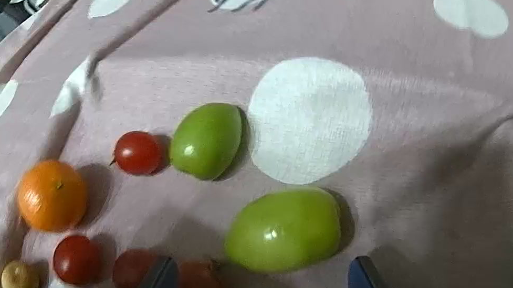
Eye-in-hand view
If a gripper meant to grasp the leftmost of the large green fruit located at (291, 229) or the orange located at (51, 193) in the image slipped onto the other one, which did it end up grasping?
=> The large green fruit
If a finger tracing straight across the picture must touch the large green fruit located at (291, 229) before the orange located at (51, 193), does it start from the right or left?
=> Right
